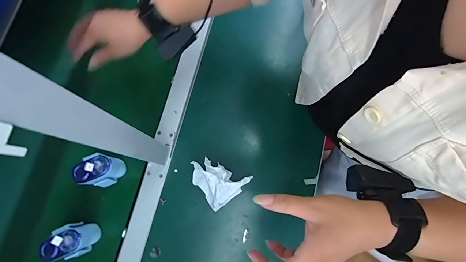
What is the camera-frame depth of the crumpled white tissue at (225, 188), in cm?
51.8
